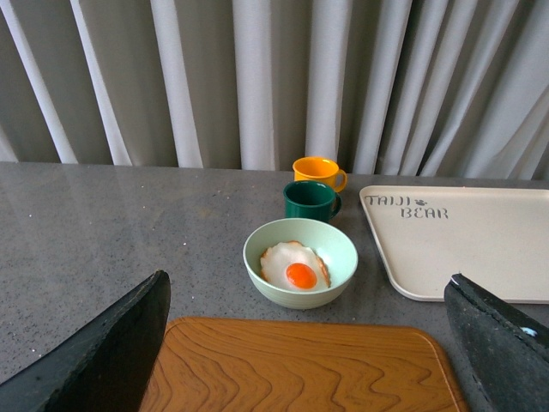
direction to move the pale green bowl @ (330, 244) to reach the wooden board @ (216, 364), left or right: left
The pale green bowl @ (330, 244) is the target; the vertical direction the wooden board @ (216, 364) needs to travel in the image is up.
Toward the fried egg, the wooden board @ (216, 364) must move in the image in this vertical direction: up.
